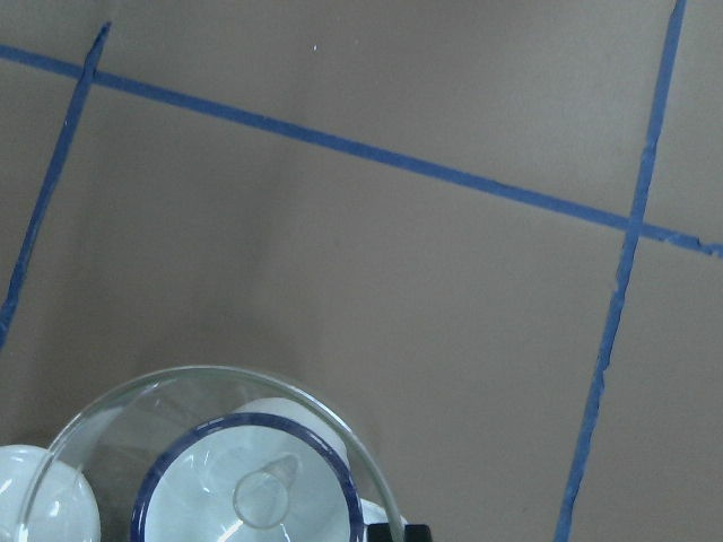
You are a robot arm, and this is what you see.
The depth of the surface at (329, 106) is 0.372 meters.
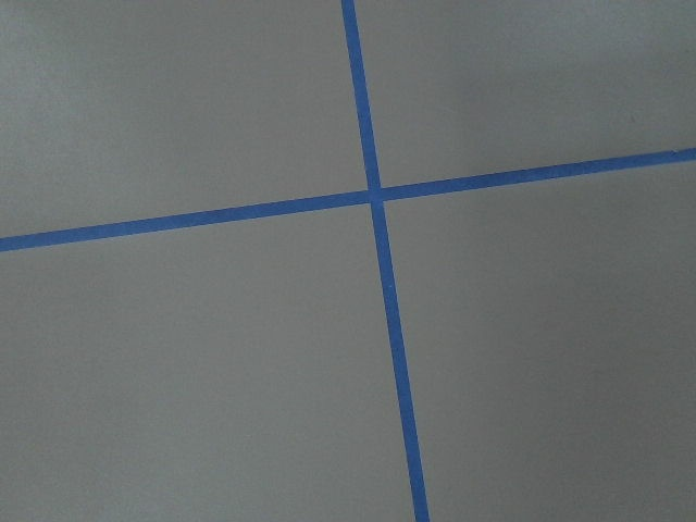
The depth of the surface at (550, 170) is 0.387 meters.
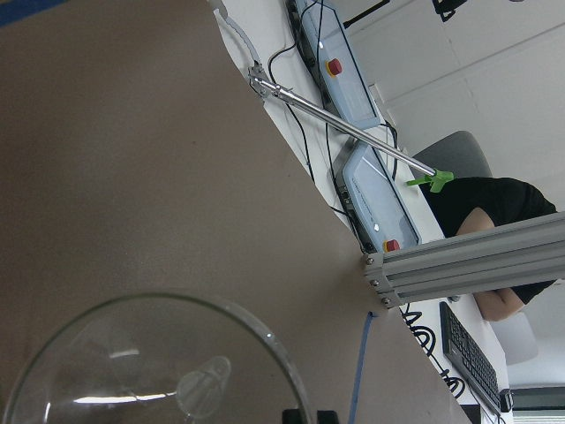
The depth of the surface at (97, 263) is 0.222 meters.
